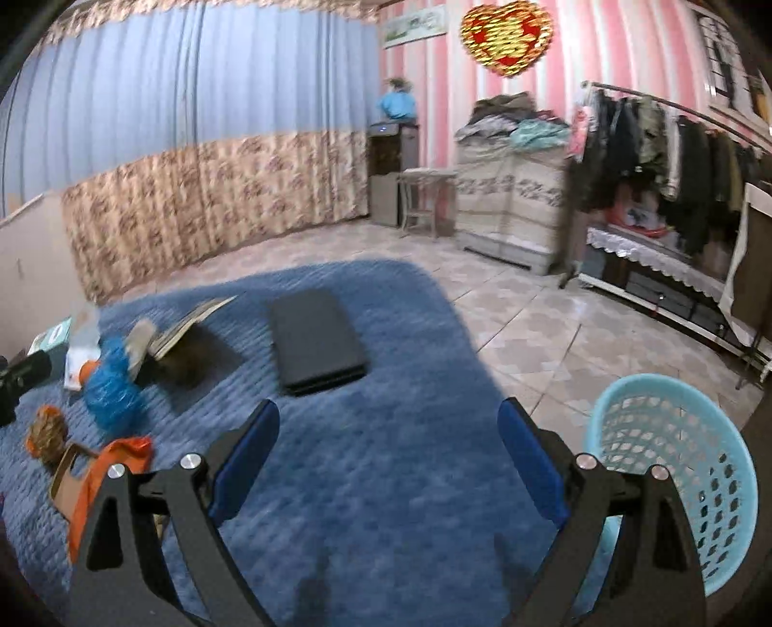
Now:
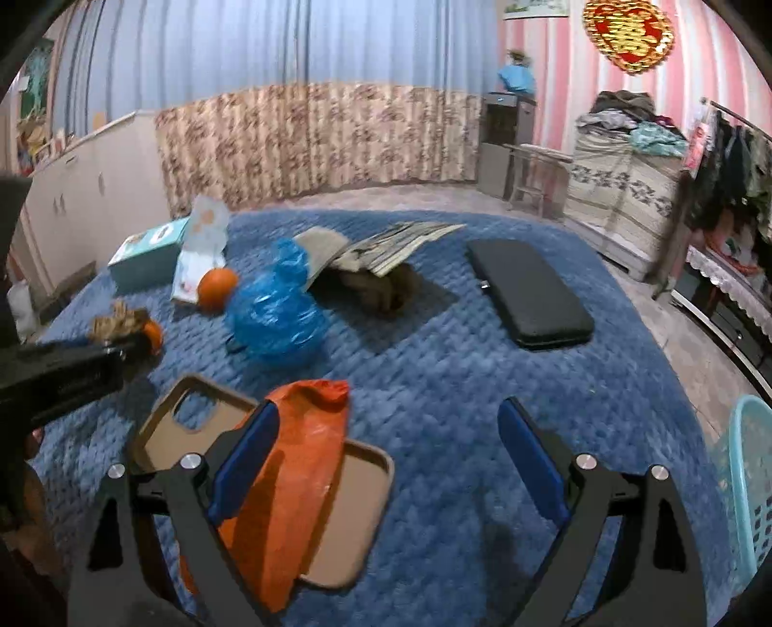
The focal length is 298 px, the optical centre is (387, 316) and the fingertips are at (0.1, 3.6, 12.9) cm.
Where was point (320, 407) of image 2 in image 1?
[134, 456]
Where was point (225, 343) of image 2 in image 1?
[95, 419]
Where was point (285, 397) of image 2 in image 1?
[110, 451]
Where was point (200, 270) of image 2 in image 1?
[80, 363]
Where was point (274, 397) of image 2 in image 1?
[103, 452]
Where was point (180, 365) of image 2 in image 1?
[72, 437]
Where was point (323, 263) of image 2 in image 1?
[144, 349]
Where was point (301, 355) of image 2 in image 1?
[124, 423]
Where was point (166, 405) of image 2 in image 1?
[64, 466]
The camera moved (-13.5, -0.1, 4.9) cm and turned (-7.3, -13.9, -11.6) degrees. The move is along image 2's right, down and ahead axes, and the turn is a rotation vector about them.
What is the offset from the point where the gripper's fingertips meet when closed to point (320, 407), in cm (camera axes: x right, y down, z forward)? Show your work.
Match in image 1: (134, 456)
Lens distortion: too large to triangulate
Depth by eye ≈ 15.2 cm
Right of the camera ≈ -3.6 cm
Down from the camera ≈ 4.9 cm
Offset = (right, down, depth) - fingertips = (-3.6, 4.9, 15.2) - (0.1, 3.6, 12.9) = (-3.7, 1.3, 2.3) cm
Between the fingers? no
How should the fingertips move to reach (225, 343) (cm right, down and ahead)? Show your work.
Match in image 1: (95, 419)
Lens distortion: too large to triangulate
Depth by eye ≈ 20.6 cm
Right of the camera ≈ -12.6 cm
Down from the camera ≈ 2.1 cm
Offset = (right, down, depth) - fingertips = (-12.6, 2.1, 20.6) - (0.1, 3.6, 12.9) = (-12.7, -1.5, 7.7) cm
Between the fingers? no
